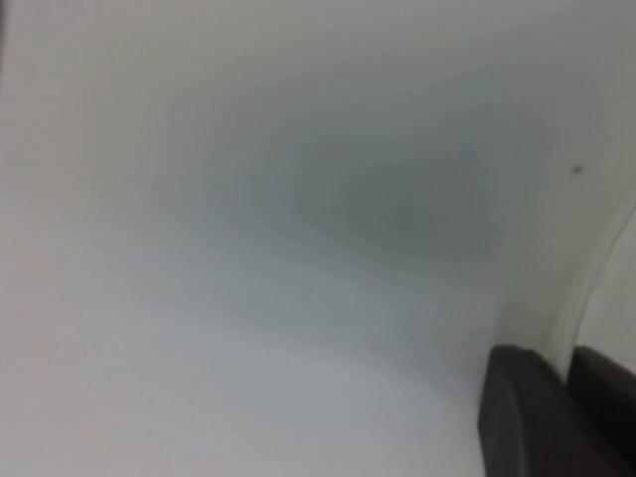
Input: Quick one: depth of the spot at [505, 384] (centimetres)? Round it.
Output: Estimated at 11 centimetres.
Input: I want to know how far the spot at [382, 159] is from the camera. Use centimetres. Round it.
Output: Approximately 12 centimetres.
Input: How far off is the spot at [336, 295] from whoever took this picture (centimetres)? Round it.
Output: Its depth is about 13 centimetres.
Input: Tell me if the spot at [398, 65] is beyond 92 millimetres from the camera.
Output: Yep.
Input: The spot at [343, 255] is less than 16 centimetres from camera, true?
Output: Yep.
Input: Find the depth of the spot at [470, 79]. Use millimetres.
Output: 123 millimetres or so.
